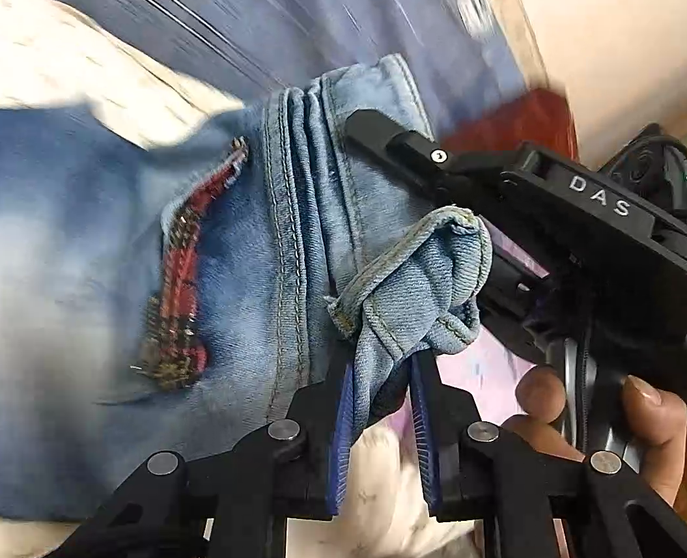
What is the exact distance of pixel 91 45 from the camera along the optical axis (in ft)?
0.785

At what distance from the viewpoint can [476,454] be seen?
7.3 cm

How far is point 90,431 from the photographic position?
0.137 m

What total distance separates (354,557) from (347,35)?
494 millimetres

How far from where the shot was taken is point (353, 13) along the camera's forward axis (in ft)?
1.251

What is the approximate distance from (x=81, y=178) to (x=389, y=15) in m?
0.414

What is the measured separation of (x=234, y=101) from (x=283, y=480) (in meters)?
0.414

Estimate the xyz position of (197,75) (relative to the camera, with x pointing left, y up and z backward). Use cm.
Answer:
(15.8, 20.8, -36.0)

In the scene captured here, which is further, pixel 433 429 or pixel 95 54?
pixel 95 54

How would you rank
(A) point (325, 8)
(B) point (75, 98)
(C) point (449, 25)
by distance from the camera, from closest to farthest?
1. (B) point (75, 98)
2. (A) point (325, 8)
3. (C) point (449, 25)

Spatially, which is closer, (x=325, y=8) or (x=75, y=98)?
(x=75, y=98)

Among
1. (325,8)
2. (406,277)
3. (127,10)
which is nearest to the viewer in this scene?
(406,277)

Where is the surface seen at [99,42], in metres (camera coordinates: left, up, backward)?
(0.215, 0.193, -0.250)

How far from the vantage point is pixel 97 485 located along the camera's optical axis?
0.128m

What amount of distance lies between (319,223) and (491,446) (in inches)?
3.70

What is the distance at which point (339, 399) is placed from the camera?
9.5 centimetres

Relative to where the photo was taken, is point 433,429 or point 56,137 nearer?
point 433,429

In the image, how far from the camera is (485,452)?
7.1 cm

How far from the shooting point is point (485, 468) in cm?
7.0

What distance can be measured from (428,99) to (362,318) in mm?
535

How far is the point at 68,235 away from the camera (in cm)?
15.9

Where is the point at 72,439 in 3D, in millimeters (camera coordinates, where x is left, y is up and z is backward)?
(114, -68, -129)

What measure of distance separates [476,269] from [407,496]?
25.3 centimetres
